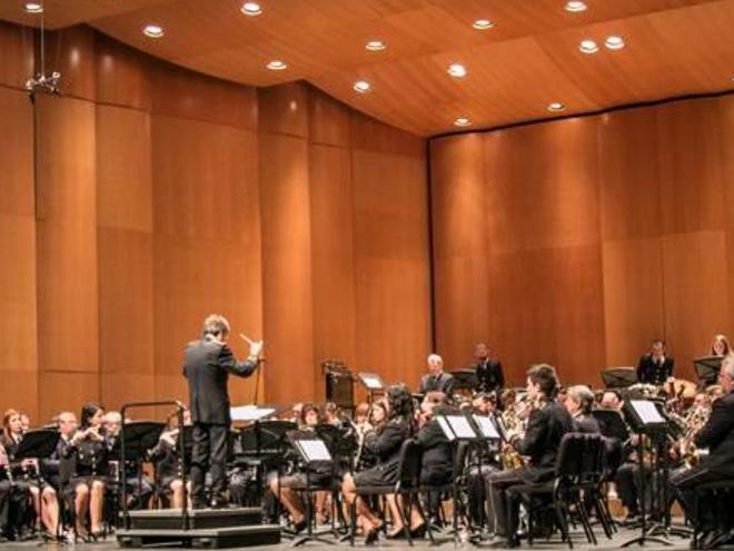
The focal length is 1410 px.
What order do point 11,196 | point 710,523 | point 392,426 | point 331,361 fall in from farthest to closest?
1. point 331,361
2. point 11,196
3. point 392,426
4. point 710,523

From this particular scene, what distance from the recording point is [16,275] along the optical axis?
57.1 ft

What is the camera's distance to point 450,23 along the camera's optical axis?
59.9 ft

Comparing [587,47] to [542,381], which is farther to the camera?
[587,47]

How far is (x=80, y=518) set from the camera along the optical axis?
14.3m

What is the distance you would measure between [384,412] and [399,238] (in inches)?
388

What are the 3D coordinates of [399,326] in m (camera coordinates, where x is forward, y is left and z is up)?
(23.50, -0.54, -0.85)

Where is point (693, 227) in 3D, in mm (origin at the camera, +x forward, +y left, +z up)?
(21927, -5014, 735)

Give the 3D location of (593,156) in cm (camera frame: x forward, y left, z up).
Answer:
(2287, -363, 191)

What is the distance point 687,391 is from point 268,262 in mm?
7031

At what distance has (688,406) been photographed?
53.0 ft

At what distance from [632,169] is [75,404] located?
9.71m

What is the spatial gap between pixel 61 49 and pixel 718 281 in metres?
10.4

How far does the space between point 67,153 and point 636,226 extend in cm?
918

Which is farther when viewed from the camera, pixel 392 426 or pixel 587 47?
pixel 587 47

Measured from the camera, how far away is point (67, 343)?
58.9 feet

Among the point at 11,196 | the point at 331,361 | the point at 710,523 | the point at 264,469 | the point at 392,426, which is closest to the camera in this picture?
the point at 710,523

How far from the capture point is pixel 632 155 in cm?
2248

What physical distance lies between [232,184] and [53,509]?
7.31 m

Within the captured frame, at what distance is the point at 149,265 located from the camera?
757 inches

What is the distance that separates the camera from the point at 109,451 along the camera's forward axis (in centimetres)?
1455

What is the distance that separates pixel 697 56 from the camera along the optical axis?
19.9m
